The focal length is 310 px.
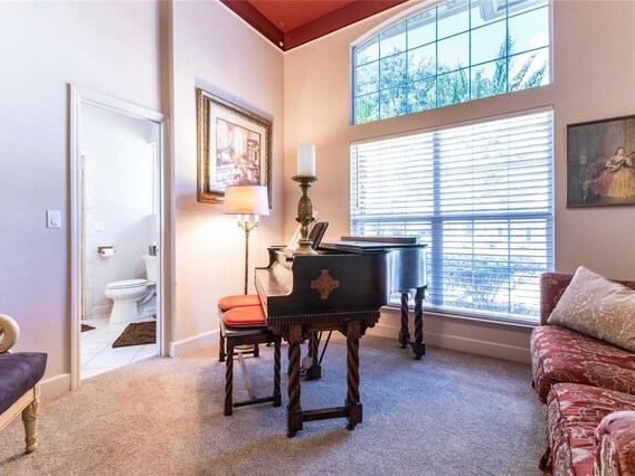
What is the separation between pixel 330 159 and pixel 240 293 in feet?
6.04

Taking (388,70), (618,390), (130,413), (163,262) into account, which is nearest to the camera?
(618,390)

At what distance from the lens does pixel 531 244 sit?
269 cm

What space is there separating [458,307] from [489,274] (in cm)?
42

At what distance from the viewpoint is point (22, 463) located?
143 cm

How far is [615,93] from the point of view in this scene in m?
2.35

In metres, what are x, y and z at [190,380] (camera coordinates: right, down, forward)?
(-0.94, 1.05, 2.27)

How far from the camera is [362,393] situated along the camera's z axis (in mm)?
2112

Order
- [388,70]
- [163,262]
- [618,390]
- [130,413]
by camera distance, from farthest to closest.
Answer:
[388,70]
[163,262]
[130,413]
[618,390]

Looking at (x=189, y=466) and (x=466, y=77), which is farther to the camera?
(x=466, y=77)

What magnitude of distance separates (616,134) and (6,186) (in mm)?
4126

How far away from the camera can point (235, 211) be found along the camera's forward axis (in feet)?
9.00

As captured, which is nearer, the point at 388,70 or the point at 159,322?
the point at 159,322

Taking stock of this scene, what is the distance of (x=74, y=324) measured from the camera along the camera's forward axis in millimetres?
2122

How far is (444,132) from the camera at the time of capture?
3034 mm

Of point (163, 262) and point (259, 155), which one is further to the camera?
point (259, 155)

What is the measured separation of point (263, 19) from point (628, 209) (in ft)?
13.0

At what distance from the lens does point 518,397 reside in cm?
207

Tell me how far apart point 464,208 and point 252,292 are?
233cm

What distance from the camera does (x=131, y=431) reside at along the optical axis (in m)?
1.68

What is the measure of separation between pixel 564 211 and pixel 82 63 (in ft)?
12.5

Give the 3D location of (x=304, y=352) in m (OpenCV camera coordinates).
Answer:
(-0.12, 1.05, 2.86)

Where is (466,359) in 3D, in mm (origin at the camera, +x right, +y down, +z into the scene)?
(1290, 1050, 2724)
